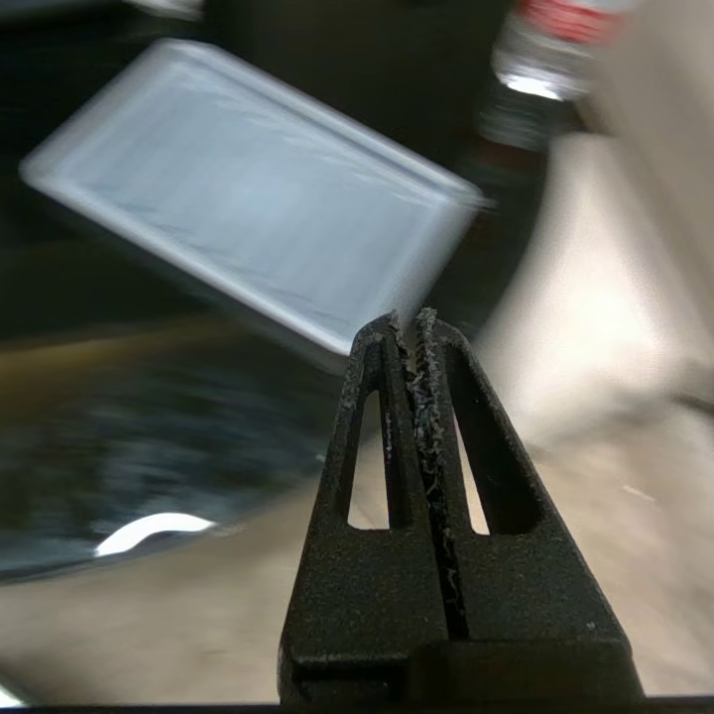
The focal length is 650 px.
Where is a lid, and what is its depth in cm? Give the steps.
Position in the image: (250, 202)
Endpoints: (100, 93), (425, 294)
Size in the image = √((425 - 100)² + (294 - 93)²) = 382 px
True size ≈ 30.3 cm
Depth = focal length · true size / size in the image = 650 · 30.3 / 382 = 51.6 cm
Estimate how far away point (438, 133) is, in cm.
56.8
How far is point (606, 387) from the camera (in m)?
0.81
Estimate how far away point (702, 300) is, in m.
0.85
